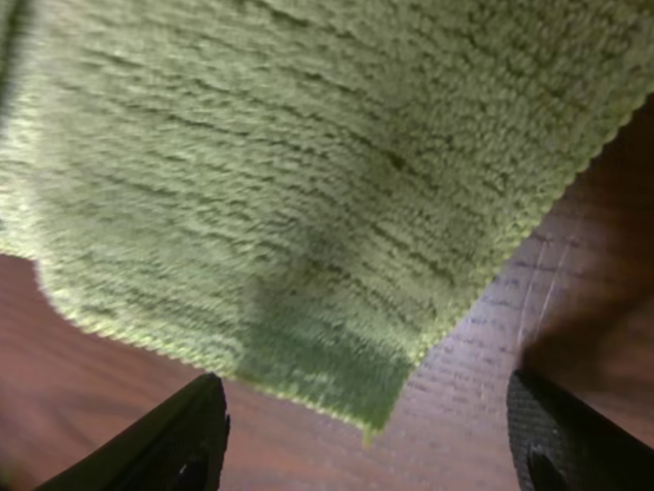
required lateral move for the cloth at (268, 165) ... left
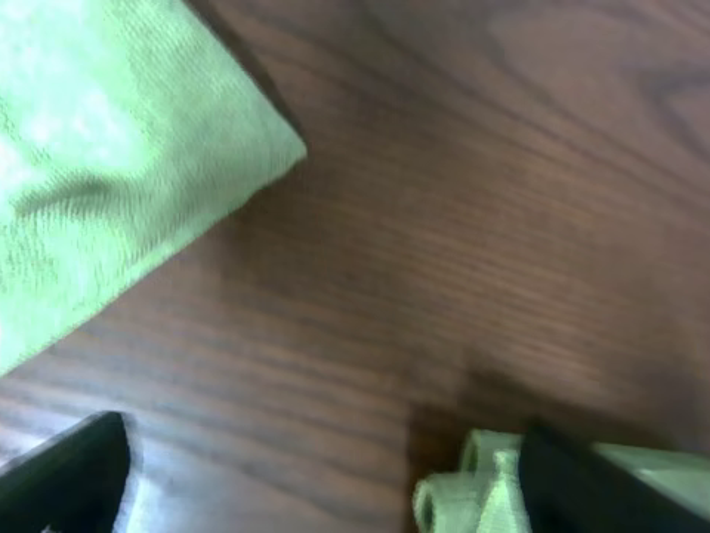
required lateral move for the cloth at (64, 131) ... left
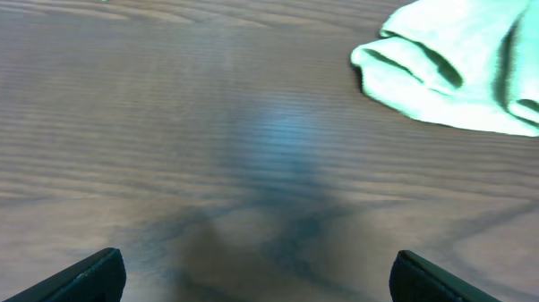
required lateral move for the cloth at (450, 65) ... right
